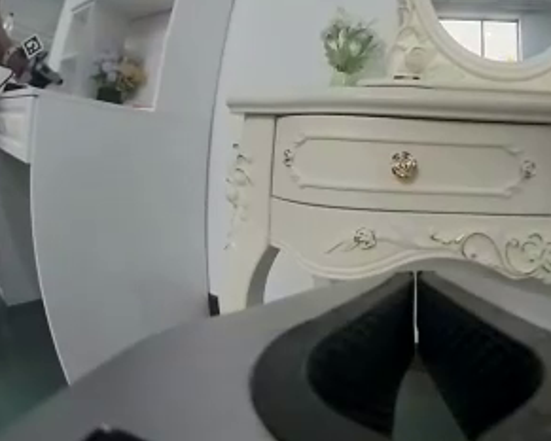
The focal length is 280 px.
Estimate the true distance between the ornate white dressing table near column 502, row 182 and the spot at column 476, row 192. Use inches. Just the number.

1.4

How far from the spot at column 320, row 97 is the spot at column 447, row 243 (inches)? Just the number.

9.8

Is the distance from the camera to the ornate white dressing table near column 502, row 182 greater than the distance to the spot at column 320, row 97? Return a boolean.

false

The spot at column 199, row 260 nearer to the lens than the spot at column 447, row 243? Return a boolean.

false

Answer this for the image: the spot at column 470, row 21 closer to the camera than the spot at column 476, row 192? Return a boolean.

false

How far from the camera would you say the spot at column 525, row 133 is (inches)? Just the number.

9.4

